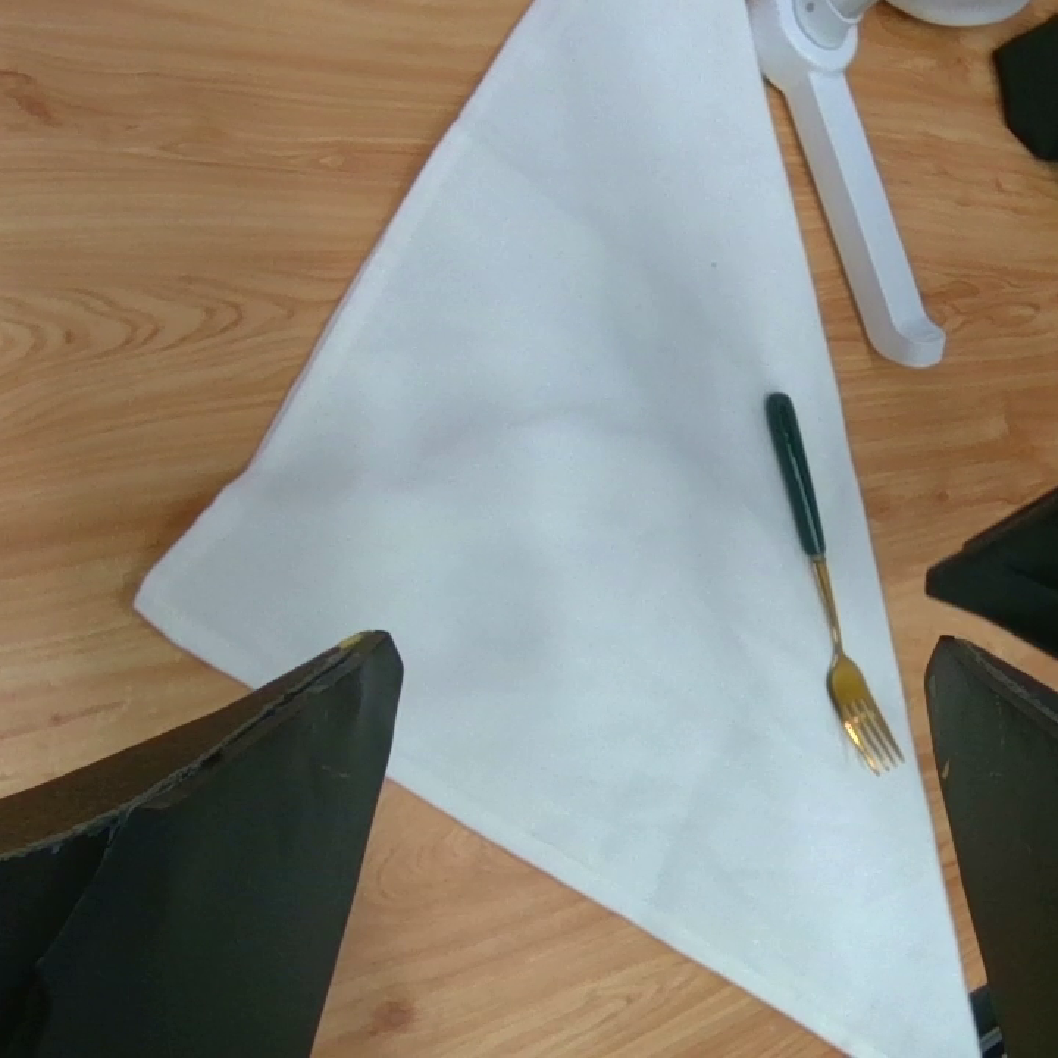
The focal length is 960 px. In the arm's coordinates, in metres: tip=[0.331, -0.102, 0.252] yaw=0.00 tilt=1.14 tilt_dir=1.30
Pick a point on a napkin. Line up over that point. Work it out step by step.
Napkin: at (506, 501)
Going straight down, the gripper lands at: (340, 691)
Offset right in the picture ~ 0.061 m
Offset up in the picture ~ 0.080 m
Picture right, in the arm's axes = (cos(yaw), sin(yaw)) = (cos(0.00), sin(0.00)) = (1.000, 0.000)
Picture up, in the arm's axes = (-sin(yaw), cos(yaw)) = (0.000, 1.000)
Move = offset right * picture right + offset up * picture up = 0.061 * (1.000, 0.000) + 0.080 * (0.000, 1.000) = (0.061, 0.080) m
New position = tip + move = (0.331, -0.102) + (0.061, 0.080) = (0.392, -0.022) m
Length of the move = sqrt(0.061**2 + 0.080**2) = 0.101 m
Lined up to begin with (within 0.02 m)? 0.101 >= 0.02, so no
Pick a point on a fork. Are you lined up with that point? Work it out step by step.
Fork: at (858, 714)
Going straight down, the gripper lands at: (340, 691)
Offset right in the picture ~ 0.254 m
Offset up in the picture ~ -0.005 m
Picture right, in the arm's axes = (cos(yaw), sin(yaw)) = (cos(0.00), sin(0.00)) = (1.000, 0.000)
Picture up, in the arm's axes = (-sin(yaw), cos(yaw)) = (0.000, 1.000)
Move = offset right * picture right + offset up * picture up = 0.254 * (1.000, 0.000) + (-0.005) * (0.000, 1.000) = (0.254, -0.005) m
New position = tip + move = (0.331, -0.102) + (0.254, -0.005) = (0.585, -0.107) m
Length of the move = sqrt(0.254**2 + (-0.005)**2) = 0.254 m
Lined up (within 0.02 m)? 0.254 >= 0.02, so no
